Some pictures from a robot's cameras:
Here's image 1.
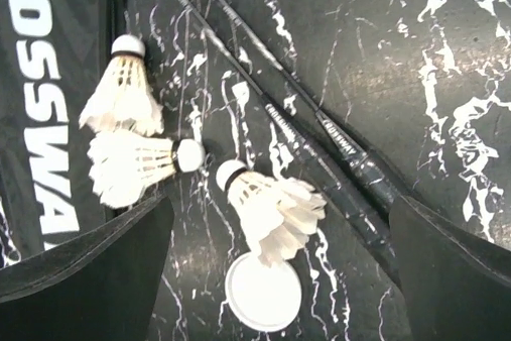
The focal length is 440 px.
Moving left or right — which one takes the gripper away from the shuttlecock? Right
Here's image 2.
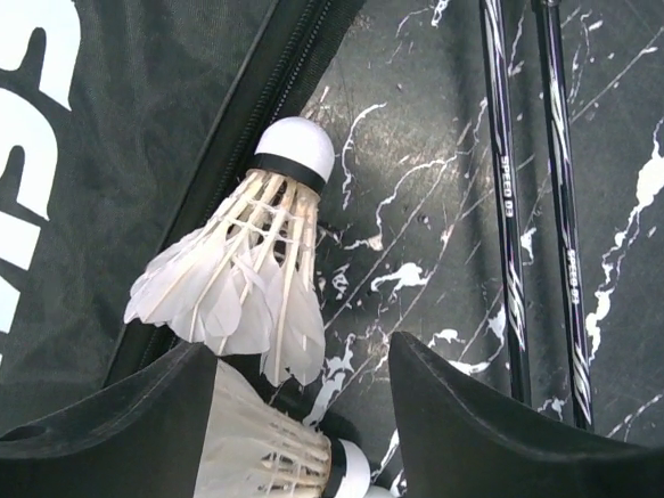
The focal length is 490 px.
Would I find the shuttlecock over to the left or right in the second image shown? Left
